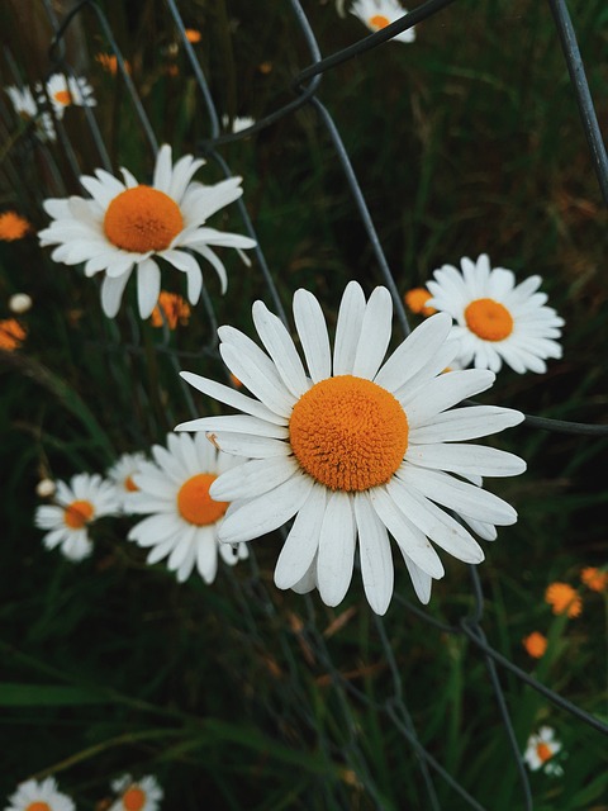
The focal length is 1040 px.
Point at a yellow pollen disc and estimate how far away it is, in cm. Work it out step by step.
Pixel: (348, 434)
Endpoints: (294, 407), (402, 459)
Apparent size = sqrt((402 - 294)^2 + (459 - 407)^2) = 120 px
Real size ≈ 2.0 cm
Distance = focal length * real size / apparent size = 1040 * 2.0 / 120 = 17.3 cm
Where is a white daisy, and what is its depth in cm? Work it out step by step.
Pixel: (356, 446)
Endpoints: (222, 327), (480, 560)
Apparent size = sqrt((480 - 222)^2 + (560 - 327)^2) = 348 px
Real size ≈ 5.7 cm
Distance = focal length * real size / apparent size = 1040 * 5.7 / 348 = 17.0 cm
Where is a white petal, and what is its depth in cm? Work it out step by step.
Pixel: (336, 549)
Endpoints: (331, 605), (340, 491)
Apparent size = sqrt((340 - 331)^2 + (605 - 491)^2) = 114 px
Real size ≈ 1.8 cm
Distance = focal length * real size / apparent size = 1040 * 1.8 / 114 = 16.4 cm
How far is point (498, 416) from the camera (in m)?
0.164
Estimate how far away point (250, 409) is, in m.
0.168
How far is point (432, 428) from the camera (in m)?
0.173
